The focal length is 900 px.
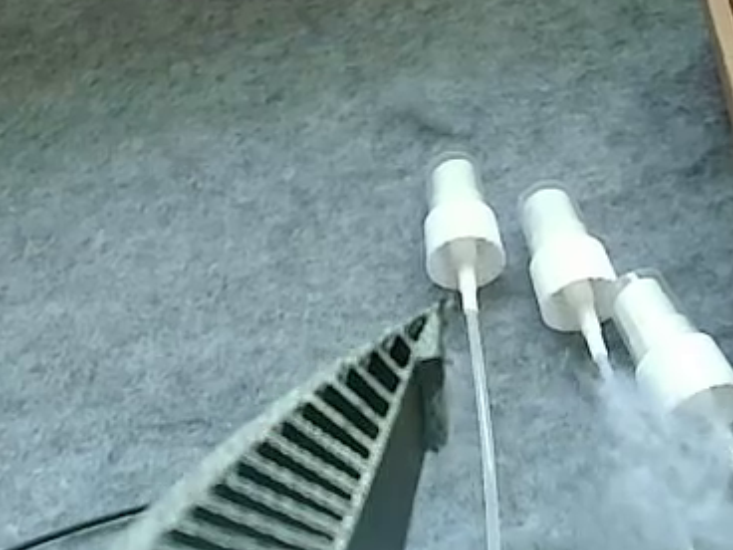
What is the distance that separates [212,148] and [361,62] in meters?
0.065

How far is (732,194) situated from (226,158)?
180 mm

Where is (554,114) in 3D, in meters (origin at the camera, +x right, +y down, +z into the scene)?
(0.062, -0.053, 0.290)

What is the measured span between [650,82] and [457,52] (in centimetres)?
7.6

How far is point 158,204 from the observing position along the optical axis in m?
0.334

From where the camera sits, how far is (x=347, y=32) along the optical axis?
0.354m

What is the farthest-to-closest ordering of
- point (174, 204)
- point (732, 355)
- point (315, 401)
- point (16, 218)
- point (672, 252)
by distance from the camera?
point (16, 218) > point (174, 204) > point (672, 252) > point (732, 355) > point (315, 401)

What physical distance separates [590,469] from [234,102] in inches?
8.11

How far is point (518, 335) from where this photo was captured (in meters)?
0.248

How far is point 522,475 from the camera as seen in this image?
0.226m

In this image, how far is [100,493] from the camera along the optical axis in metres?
0.270

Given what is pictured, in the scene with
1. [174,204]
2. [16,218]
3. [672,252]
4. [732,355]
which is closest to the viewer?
[732,355]

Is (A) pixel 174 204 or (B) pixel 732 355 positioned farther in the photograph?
(A) pixel 174 204

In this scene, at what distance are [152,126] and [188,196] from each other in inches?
1.90

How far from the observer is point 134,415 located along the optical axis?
0.924ft

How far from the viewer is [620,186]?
0.265 metres

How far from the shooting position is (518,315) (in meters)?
0.252

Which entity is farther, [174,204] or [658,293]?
[174,204]

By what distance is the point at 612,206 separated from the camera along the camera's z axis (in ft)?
0.858

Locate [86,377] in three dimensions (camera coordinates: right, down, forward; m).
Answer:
(-0.086, 0.031, 0.297)

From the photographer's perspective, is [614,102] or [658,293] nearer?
[658,293]

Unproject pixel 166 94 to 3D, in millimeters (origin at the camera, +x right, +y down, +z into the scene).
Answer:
(-81, -73, 371)

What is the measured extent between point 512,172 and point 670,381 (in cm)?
10.0
